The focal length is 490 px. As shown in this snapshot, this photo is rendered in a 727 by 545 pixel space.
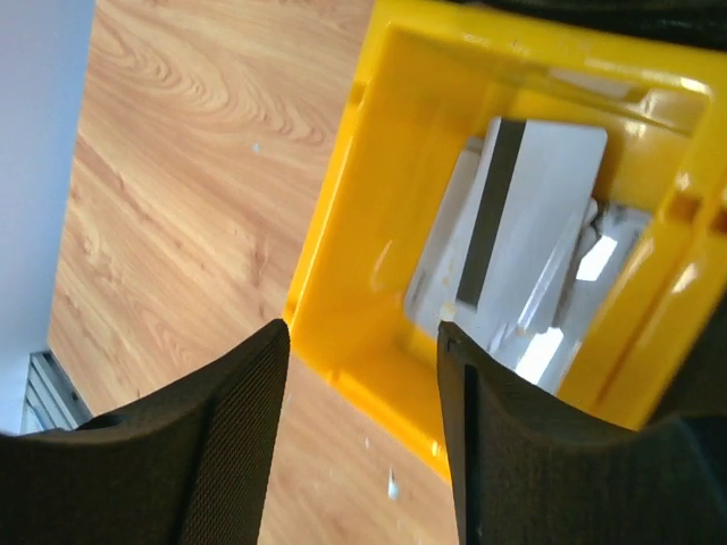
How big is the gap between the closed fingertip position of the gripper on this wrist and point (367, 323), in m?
0.089

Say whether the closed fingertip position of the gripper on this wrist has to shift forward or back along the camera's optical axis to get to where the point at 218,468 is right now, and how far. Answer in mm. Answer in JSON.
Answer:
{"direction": "back", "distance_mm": 63}

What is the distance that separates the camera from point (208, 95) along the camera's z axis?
14.30 inches

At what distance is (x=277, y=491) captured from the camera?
34.1cm

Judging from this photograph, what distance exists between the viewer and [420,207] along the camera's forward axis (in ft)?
0.731

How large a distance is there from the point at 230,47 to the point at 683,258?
0.324m

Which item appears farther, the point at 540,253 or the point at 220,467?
the point at 540,253

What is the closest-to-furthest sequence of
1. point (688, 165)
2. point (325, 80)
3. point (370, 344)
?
point (688, 165) < point (370, 344) < point (325, 80)

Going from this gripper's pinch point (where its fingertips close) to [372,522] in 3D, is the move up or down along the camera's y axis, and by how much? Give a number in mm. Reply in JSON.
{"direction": "down", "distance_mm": 128}

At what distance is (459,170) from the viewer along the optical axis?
0.737 feet

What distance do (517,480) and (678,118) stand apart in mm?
152

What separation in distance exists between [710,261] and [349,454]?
0.234m

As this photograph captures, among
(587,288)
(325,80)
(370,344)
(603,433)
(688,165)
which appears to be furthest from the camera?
(325,80)

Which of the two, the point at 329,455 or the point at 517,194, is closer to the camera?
the point at 517,194

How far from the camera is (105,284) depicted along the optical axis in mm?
494

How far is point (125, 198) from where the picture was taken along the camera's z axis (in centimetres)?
45.5

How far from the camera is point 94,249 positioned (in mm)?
504

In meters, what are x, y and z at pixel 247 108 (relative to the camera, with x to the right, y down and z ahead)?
(-0.079, -0.112, 0.335)

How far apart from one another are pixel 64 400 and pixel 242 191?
422mm

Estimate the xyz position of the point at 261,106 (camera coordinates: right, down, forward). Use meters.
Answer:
(-0.067, -0.110, 0.325)

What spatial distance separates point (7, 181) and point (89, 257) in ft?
0.392

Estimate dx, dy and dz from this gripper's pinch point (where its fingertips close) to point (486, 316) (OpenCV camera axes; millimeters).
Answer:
(56, 1, 69)

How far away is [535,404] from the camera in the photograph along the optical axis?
0.082 meters

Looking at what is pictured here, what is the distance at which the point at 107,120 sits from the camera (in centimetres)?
46.9

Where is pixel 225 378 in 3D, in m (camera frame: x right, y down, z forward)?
(-0.027, 0.021, 0.097)

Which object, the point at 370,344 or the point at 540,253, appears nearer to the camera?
the point at 540,253

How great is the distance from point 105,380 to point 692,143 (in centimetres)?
54.2
